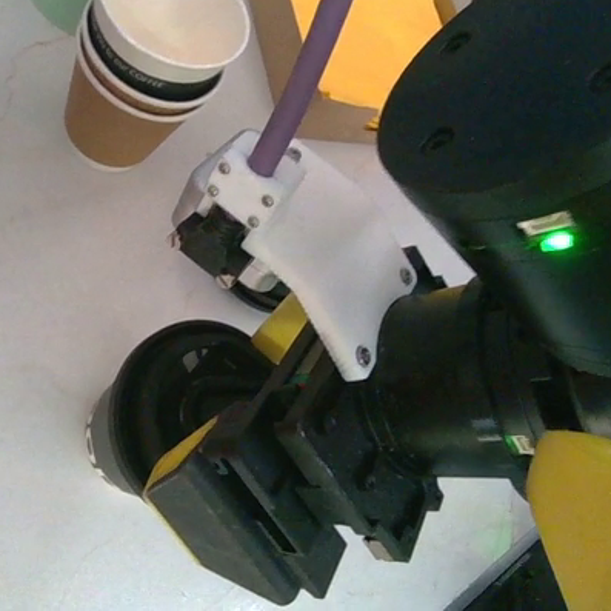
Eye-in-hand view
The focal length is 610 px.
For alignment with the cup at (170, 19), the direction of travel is left.
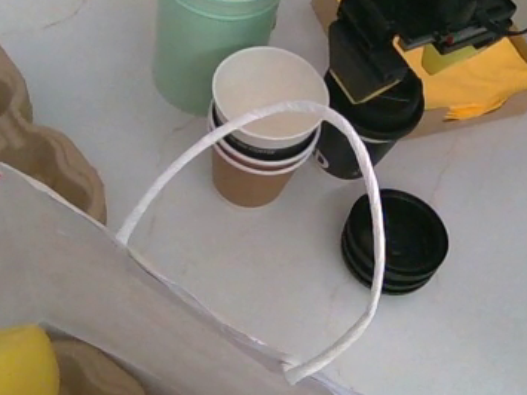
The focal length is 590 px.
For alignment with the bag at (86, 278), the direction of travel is left.
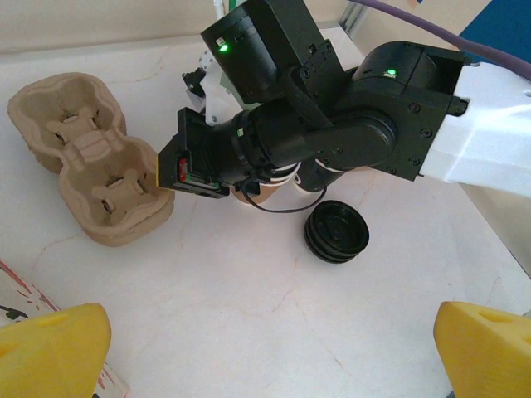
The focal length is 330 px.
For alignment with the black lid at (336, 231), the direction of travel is right.
